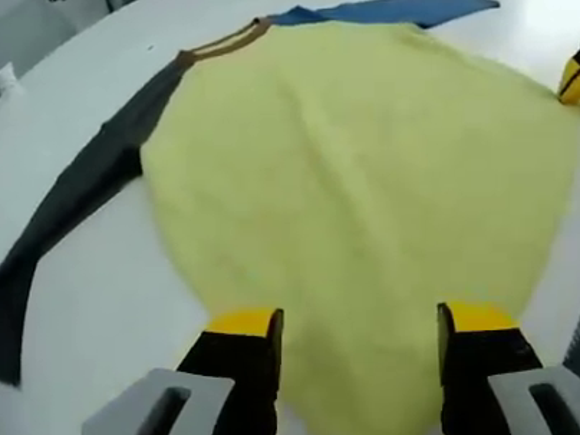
How much more distant from the viewpoint is point [529, 112] than point [394, 296]? Tell me briefly.
Answer:
About 5.2 centimeters further away.
How much more distant from the viewpoint is point [576, 81] than point [329, 396]? Tell me briefly.
Answer:
About 4.8 centimeters further away.
How much more distant from the viewpoint is point [150, 162] than point [332, 244]? Tell me briefly.
Answer:
About 5.1 centimeters further away.
How far away does point [190, 243] sit from the point where this was shot? Tell me briefly.
Answer:
Maybe 18.9 centimeters.
In the actual world, point [576, 81] is how far from point [529, 112]? Tell me briefly.
Answer:
Close to 7.8 centimeters.
Determine the distance from point [394, 296] to point [332, 244]. Tell me briefly.
Answer:
My estimate is 4.6 centimeters.
how far away is point [329, 396] from point [190, 243]
Tell me briefly.
Answer:
I'd say 12.1 centimeters.
